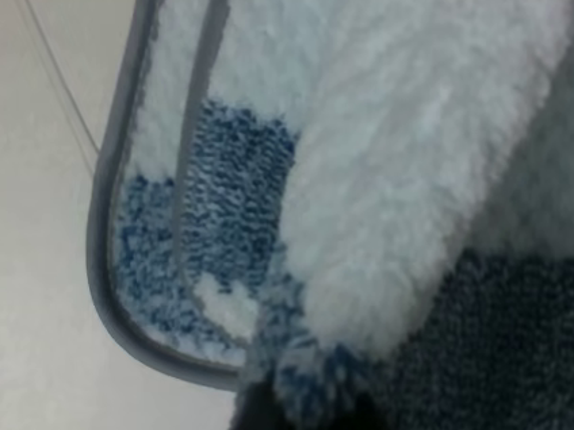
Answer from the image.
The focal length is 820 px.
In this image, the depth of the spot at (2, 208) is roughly 22.8 centimeters.
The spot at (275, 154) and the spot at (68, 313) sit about 7.8 centimeters from each other.
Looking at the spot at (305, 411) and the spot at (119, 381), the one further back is the spot at (119, 381).
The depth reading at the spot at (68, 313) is 23.0 centimeters.
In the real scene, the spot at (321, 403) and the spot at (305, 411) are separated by 0.2 centimeters, point to point.
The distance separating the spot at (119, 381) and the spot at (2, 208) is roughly 5.8 centimeters.
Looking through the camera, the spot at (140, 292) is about 21.5 centimeters away.
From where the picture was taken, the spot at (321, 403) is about 9.6 centimeters away.
